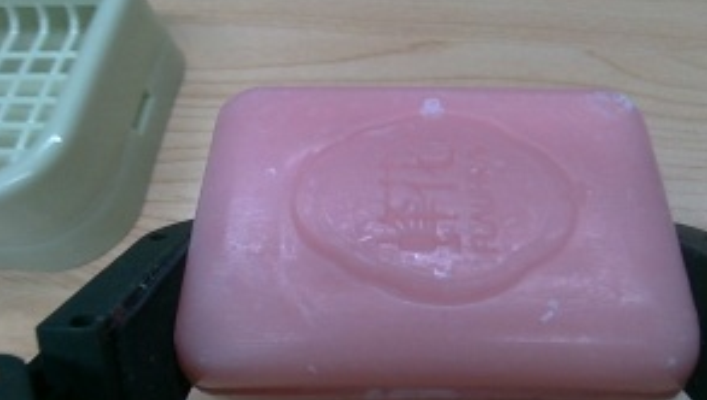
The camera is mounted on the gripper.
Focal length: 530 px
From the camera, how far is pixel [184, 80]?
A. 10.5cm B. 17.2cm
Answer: B. 17.2cm
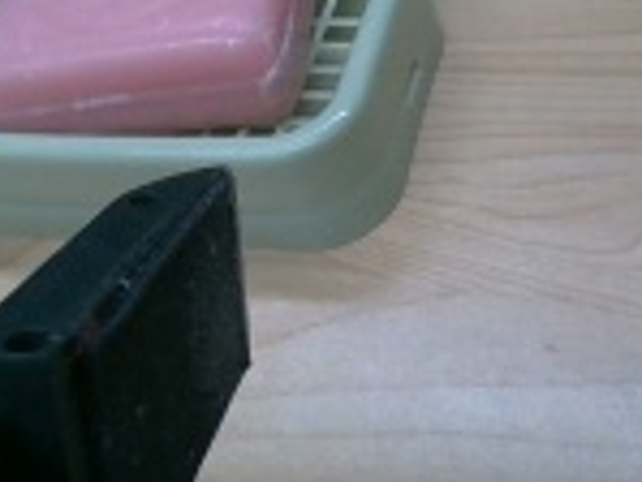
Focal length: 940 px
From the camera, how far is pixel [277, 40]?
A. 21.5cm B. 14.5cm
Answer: A. 21.5cm
